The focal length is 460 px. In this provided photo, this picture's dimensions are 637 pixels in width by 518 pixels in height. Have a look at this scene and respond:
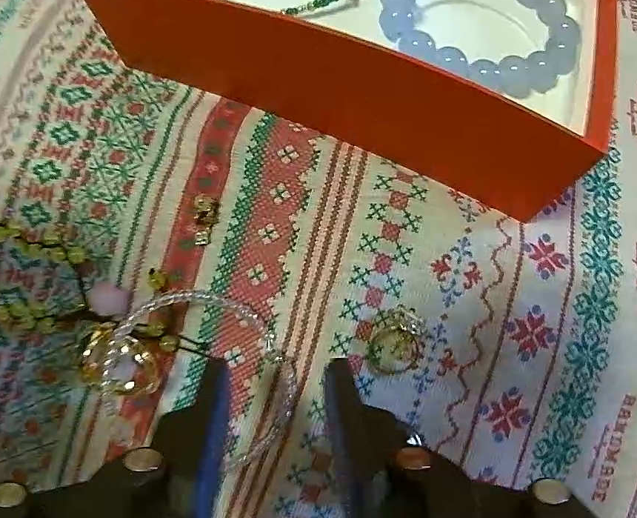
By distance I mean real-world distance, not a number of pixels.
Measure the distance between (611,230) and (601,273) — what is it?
0.020 m

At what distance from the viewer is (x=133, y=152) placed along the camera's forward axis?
6.22 inches

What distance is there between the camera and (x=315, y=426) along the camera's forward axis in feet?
0.451

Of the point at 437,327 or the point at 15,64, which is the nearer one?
the point at 437,327

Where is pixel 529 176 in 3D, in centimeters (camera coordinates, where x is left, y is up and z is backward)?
(-6.3, 2.4, -12.5)

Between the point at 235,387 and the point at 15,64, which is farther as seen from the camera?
the point at 15,64

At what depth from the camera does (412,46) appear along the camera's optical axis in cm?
12.6

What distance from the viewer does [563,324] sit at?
5.49 inches

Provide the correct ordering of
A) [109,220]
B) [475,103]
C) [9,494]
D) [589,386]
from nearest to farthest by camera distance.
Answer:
1. [9,494]
2. [475,103]
3. [589,386]
4. [109,220]

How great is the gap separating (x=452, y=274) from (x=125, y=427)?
122 mm

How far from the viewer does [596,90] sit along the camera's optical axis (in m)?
0.113

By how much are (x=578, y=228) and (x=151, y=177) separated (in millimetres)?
158

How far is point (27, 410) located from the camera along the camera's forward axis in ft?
0.450

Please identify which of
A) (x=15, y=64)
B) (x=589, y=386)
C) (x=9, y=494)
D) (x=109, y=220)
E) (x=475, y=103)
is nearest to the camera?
(x=9, y=494)

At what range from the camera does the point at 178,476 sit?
73 mm

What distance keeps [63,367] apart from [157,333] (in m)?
0.040

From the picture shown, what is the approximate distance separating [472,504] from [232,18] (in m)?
0.129

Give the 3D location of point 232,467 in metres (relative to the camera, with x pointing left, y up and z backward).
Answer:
(0.027, -0.068, -0.136)

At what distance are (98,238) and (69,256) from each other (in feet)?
0.046

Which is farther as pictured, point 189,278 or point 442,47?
point 189,278

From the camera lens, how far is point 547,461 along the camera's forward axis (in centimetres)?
13.1

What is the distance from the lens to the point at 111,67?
170 millimetres

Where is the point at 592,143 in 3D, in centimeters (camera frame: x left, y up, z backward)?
(-7.0, 2.9, -9.9)
